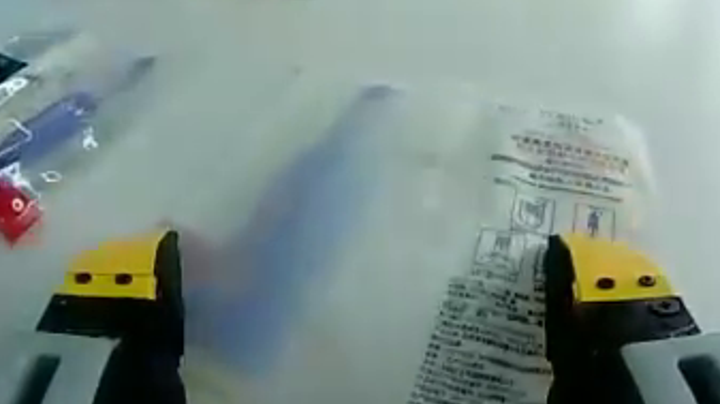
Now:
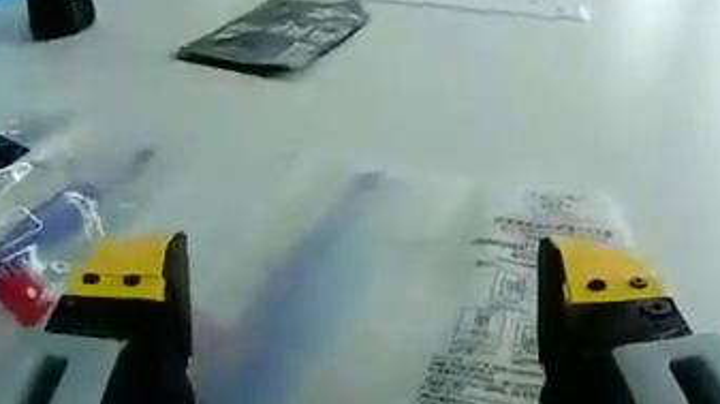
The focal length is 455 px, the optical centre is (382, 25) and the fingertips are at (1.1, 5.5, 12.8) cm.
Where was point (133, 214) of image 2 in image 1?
[129, 122]
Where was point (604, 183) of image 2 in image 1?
[619, 109]
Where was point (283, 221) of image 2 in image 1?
[287, 132]
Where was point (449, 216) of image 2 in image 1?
[463, 132]
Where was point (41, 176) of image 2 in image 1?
[36, 89]
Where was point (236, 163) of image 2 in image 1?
[240, 74]
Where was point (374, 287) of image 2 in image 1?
[385, 202]
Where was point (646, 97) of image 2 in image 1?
[657, 38]
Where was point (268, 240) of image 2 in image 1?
[271, 152]
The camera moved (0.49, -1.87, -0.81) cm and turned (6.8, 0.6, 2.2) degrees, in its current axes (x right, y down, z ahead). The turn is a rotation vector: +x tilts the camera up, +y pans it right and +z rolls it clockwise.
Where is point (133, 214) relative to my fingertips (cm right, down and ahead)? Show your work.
In image 1: (129, 122)
Lens distortion: too large to triangulate
Depth by eye ~ 16.6 cm
Right of the camera ~ -11.0 cm
Down from the camera ~ 8.4 cm
From the fingertips = (right, down, depth) - fingertips = (-11.0, 8.4, 16.6) - (1.1, 5.5, 12.8) = (-12.1, 2.9, 3.8) cm
If I closed now, would that point be between the fingertips? no
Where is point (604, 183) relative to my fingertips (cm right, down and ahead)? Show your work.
In image 1: (619, 109)
Lens distortion: too large to triangulate
Depth by eye ~ 19.1 cm
Right of the camera ~ 10.7 cm
Down from the camera ~ 7.6 cm
From the fingertips = (right, down, depth) - fingertips = (10.7, 7.6, 19.1) - (1.1, 5.5, 12.8) = (9.6, 2.1, 6.3) cm
If I closed now, would that point be between the fingertips? no
